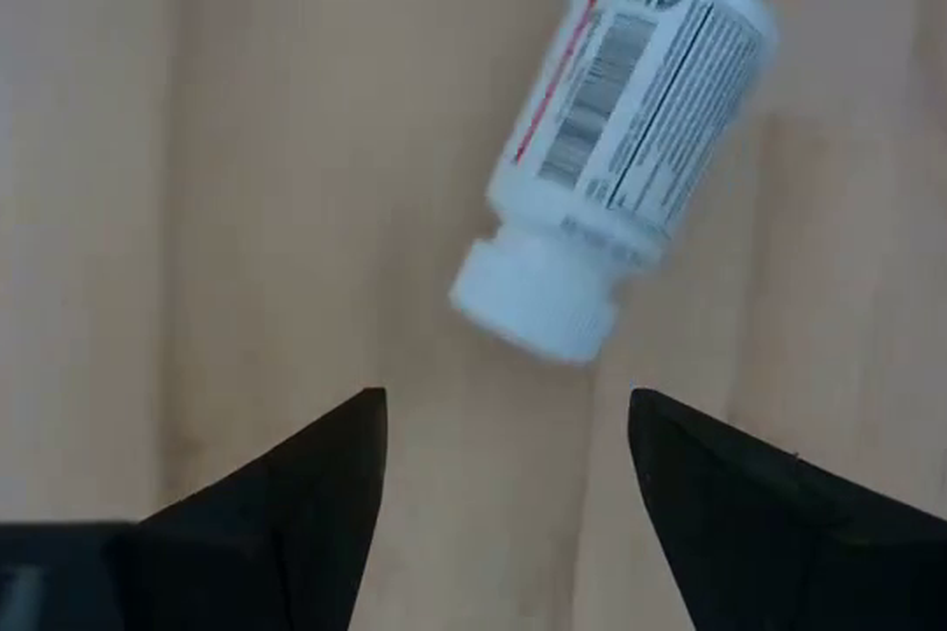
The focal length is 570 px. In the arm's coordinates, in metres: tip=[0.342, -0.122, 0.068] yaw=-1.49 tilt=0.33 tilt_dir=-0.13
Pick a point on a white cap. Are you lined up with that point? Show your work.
White cap: pixel (528, 291)
Where the gripper would land: (481, 373)
Gap right in the image: about 0.008 m
Gap up in the image: about 0.024 m
Image right, in the arm's axes = (cos(yaw), sin(yaw)) = (cos(-1.49), sin(-1.49)) = (0.081, -0.997)
Image up, in the arm's axes = (-sin(yaw), cos(yaw)) = (0.997, 0.081)
Move = gap right * image right + gap up * image up = 0.008 * (0.081, -0.997) + 0.024 * (0.997, 0.081) = (0.025, -0.006) m
Goal = tip + move = (0.342, -0.122) + (0.025, -0.006) = (0.367, -0.128) m
Distance to move = sqrt(0.025^2 + (-0.006)^2) = 0.026 m
Lined up (within 0.02 m)? 0.026 >= 0.02, so no
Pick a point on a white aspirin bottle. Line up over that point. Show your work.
White aspirin bottle: pixel (655, 63)
Where the gripper would land: (481, 373)
Gap right in the image: about 0.034 m
Gap up in the image: about 0.075 m
Image right, in the arm's axes = (cos(yaw), sin(yaw)) = (cos(-1.49), sin(-1.49)) = (0.081, -0.997)
Image up, in the arm's axes = (-sin(yaw), cos(yaw)) = (0.997, 0.081)
Move = gap right * image right + gap up * image up = 0.034 * (0.081, -0.997) + 0.075 * (0.997, 0.081) = (0.078, -0.028) m
Goal = tip + move = (0.342, -0.122) + (0.078, -0.028) = (0.420, -0.150) m
Distance to move = sqrt(0.078^2 + (-0.028)^2) = 0.083 m
Lined up before moving (within 0.02 m)? 0.083 >= 0.02, so no
